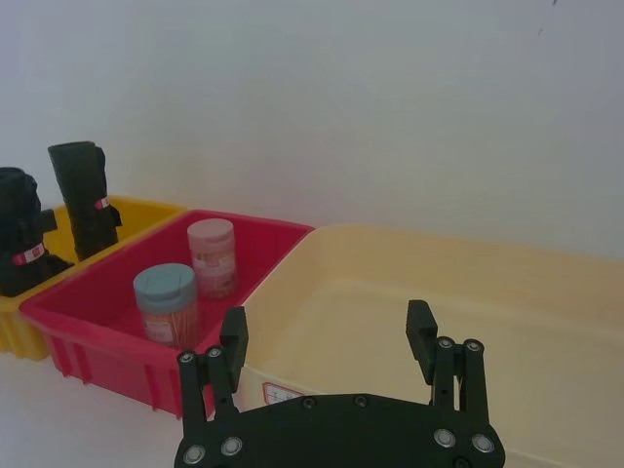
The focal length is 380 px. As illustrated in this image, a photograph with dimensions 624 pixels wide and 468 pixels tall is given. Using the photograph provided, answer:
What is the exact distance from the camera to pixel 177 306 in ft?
1.016

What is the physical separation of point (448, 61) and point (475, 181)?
137mm

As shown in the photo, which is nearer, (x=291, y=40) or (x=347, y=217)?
(x=291, y=40)

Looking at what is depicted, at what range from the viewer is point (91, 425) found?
0.940 feet

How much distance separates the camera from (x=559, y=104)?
37.9cm

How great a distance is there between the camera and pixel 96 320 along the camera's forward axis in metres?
0.367

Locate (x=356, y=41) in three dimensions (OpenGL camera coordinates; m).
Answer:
(0.048, 0.216, -0.428)

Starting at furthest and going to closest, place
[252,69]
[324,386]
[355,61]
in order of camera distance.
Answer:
1. [252,69]
2. [355,61]
3. [324,386]

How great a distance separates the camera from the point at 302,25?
441 millimetres

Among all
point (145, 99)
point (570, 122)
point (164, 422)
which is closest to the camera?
point (164, 422)

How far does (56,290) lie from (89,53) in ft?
1.280

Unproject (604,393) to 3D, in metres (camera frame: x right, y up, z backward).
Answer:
(0.245, -0.134, -0.319)

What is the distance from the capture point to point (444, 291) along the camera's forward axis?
43.0 centimetres

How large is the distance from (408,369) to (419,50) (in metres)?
0.326

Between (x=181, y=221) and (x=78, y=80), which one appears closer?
(x=181, y=221)

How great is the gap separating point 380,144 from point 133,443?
0.388 meters

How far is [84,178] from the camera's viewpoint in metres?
0.428

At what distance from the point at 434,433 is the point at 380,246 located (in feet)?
1.128

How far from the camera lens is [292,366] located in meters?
0.345

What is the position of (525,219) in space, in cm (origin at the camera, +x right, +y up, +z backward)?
(24.6, 1.6, -44.3)

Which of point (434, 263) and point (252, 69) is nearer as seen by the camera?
point (434, 263)

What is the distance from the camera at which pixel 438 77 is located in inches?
16.26

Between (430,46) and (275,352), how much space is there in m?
0.349
